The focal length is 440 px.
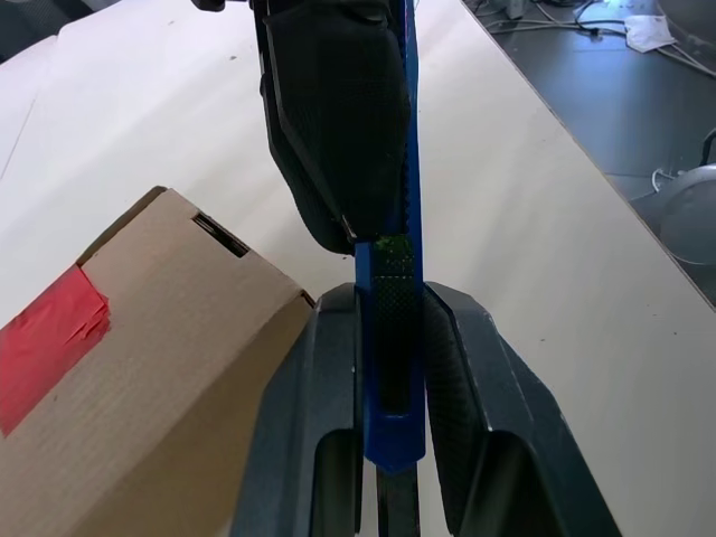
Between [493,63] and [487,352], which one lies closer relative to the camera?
[487,352]

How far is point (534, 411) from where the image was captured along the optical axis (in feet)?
0.203

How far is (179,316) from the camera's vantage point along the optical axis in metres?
0.109

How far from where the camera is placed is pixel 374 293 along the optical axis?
9.1 cm

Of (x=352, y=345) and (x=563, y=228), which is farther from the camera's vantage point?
(x=563, y=228)

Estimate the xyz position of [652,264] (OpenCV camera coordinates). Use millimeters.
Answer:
(128, -2, 190)

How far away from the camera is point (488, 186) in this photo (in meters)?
0.244

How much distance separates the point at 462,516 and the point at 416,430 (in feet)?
0.087

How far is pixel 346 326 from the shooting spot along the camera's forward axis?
2.91 inches

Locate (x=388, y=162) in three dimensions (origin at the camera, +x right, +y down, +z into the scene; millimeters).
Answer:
(6, -22, 89)

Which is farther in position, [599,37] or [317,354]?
[599,37]

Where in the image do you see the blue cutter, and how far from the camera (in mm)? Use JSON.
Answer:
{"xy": [398, 279], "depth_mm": 92}

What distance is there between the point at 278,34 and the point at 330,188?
3.2 cm

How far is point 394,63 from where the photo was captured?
88mm

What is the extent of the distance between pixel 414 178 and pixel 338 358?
0.154 feet

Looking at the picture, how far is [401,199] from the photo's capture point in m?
0.095

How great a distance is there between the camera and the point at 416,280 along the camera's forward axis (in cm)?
9.2
